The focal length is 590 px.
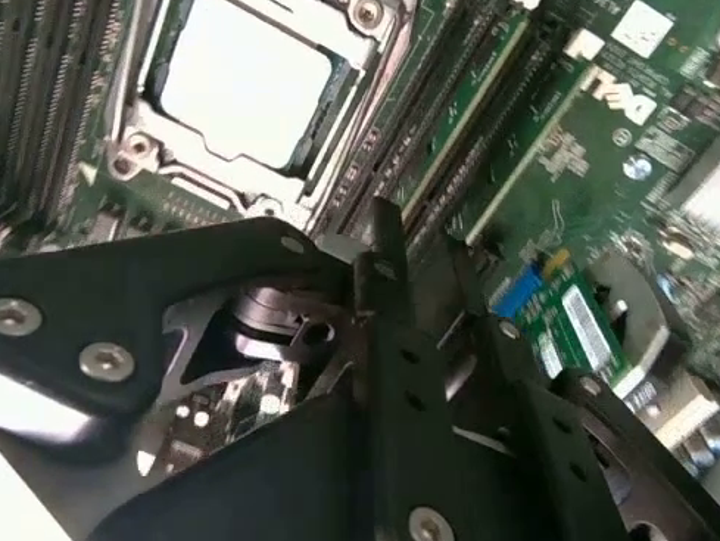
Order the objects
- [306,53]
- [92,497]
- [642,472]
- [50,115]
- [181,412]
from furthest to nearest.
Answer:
[181,412] → [50,115] → [306,53] → [642,472] → [92,497]

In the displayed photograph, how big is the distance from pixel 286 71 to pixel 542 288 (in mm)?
108

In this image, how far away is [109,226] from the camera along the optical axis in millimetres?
203

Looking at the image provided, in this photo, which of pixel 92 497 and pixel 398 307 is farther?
pixel 398 307

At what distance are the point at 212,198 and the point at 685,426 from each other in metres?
0.194

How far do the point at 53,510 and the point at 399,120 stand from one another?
14.6 centimetres

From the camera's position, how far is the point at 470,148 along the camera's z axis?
18.3 cm

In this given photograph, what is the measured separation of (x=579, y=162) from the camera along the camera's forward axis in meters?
0.187

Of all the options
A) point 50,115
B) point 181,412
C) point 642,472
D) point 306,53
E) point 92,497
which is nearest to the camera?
point 92,497

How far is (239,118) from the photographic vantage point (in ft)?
0.592

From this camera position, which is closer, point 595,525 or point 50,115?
point 595,525

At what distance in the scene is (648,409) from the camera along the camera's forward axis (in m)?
0.223

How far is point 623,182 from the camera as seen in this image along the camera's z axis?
0.620ft

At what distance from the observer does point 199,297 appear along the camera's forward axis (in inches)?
3.60

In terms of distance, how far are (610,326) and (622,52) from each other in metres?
0.081

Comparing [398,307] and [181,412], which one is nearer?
[398,307]

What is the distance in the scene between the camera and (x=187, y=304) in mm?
89

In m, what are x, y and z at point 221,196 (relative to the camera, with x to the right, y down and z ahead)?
(-0.046, -0.025, 0.197)

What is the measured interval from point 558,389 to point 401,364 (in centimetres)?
4.6

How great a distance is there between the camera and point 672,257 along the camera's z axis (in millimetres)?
201

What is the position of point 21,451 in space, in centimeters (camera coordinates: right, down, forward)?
(-4.0, 2.2, 6.9)

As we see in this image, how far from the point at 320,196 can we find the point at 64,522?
0.143m

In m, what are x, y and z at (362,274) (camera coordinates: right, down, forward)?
(0.001, 0.001, 0.121)
